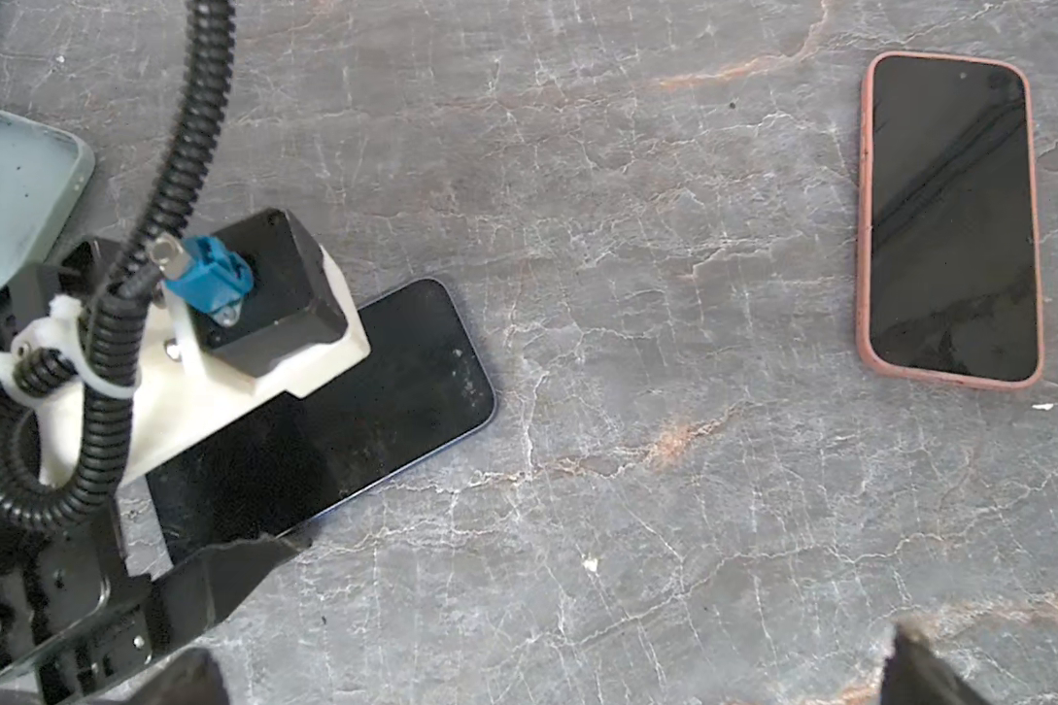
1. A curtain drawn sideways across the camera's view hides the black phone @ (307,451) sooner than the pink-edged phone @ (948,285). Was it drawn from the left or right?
left
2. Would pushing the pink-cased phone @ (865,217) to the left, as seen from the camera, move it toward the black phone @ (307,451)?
yes
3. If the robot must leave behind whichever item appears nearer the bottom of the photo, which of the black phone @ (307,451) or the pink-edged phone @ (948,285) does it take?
the pink-edged phone
